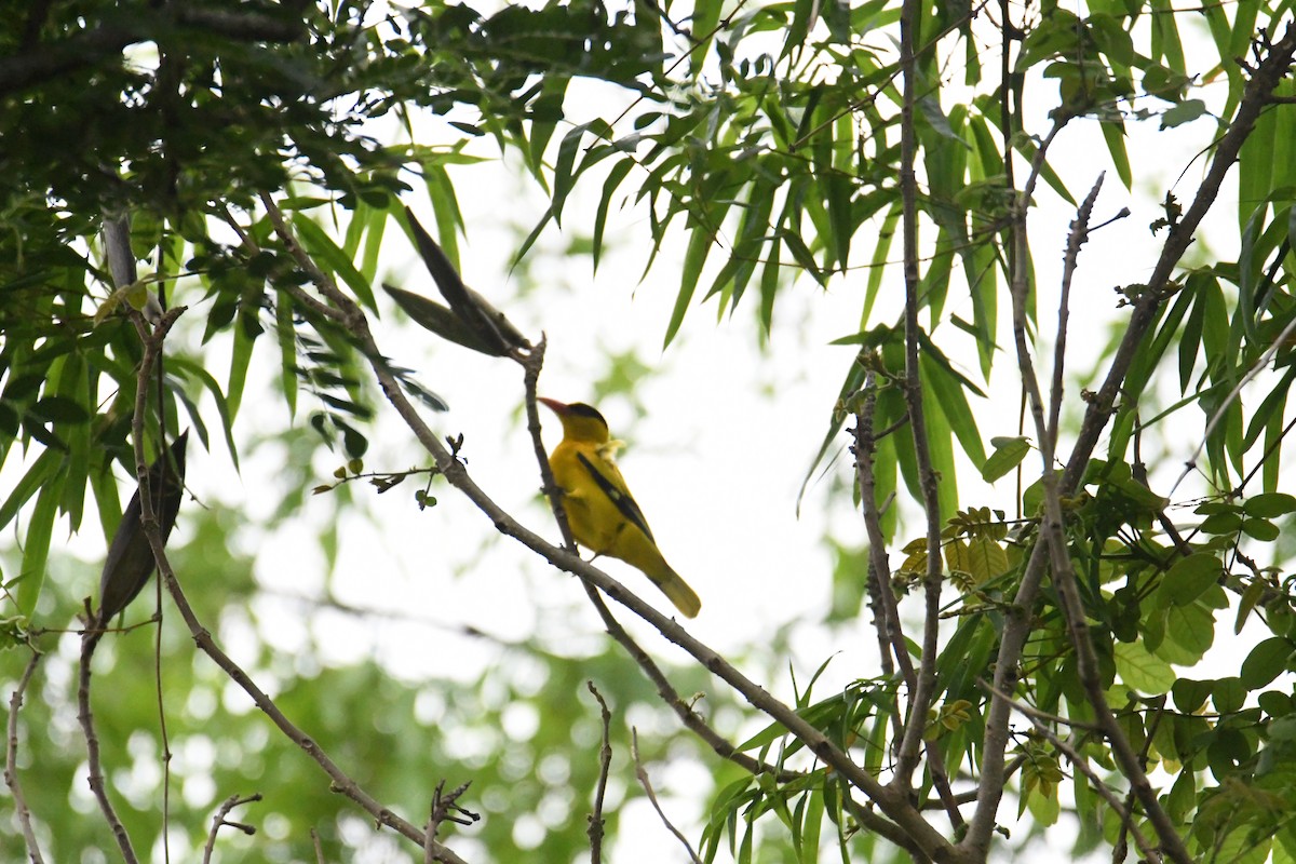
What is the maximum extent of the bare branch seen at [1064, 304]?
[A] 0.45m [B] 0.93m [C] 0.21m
C
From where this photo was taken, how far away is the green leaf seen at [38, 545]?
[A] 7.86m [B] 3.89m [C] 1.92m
C
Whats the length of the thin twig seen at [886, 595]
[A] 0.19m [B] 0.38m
B
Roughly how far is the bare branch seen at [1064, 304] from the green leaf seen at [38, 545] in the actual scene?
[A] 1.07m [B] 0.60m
A
